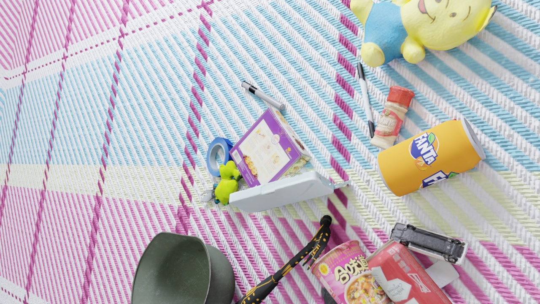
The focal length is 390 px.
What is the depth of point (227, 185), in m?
0.84
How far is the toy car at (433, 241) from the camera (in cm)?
59.8
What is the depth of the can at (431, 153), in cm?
59.7
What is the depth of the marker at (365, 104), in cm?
71.6
